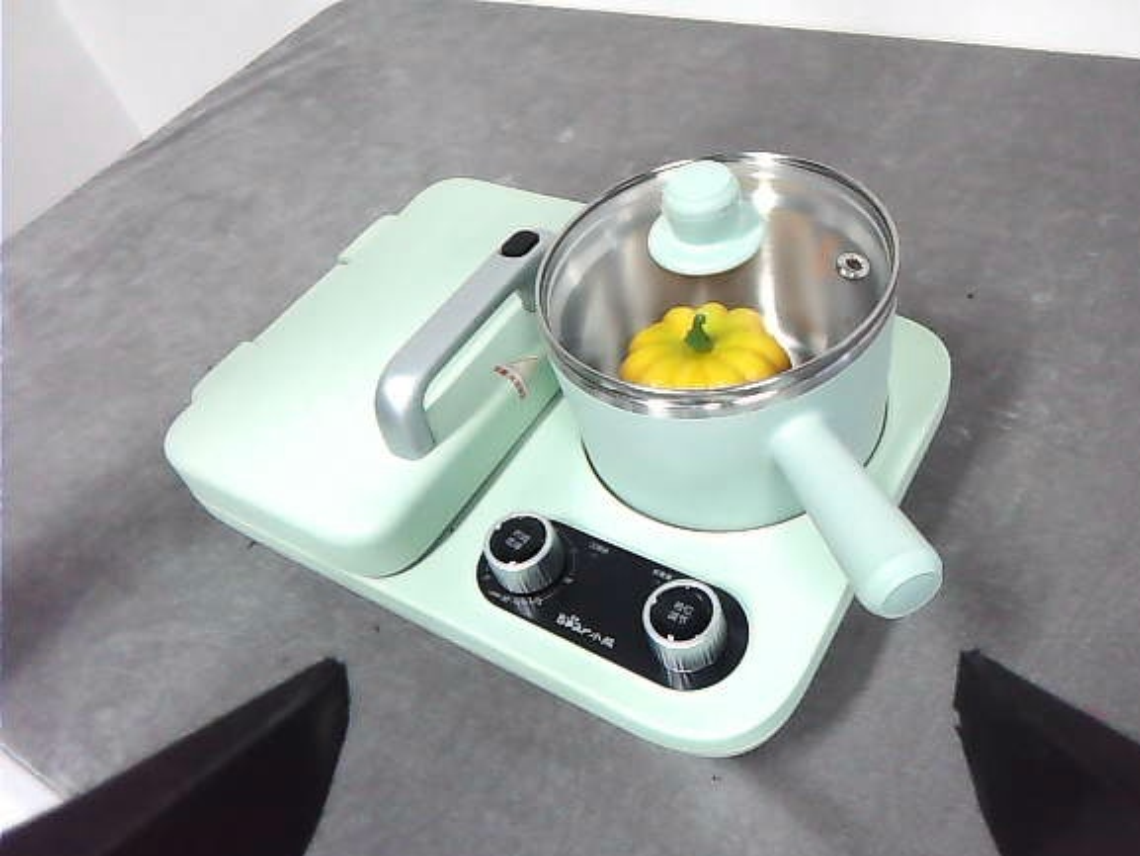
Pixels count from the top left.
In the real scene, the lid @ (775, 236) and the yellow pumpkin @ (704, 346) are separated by 56 mm, point to point.
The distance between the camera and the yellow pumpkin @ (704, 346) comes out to 396 mm.
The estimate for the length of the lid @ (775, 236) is 146 mm.
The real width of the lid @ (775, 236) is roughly 99 mm.
